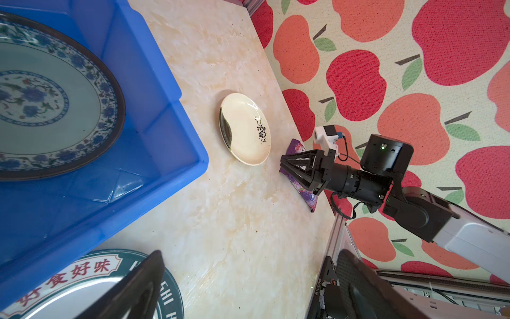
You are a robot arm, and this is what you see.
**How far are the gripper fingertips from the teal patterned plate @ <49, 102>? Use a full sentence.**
The teal patterned plate @ <49, 102> is located 241mm from the end effector's fingertips.

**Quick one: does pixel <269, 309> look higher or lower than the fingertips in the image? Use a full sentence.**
In the image, pixel <269, 309> appears lower than the fingertips.

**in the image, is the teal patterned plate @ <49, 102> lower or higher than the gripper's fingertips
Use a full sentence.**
In the image, the teal patterned plate @ <49, 102> appears higher than the gripper's fingertips.

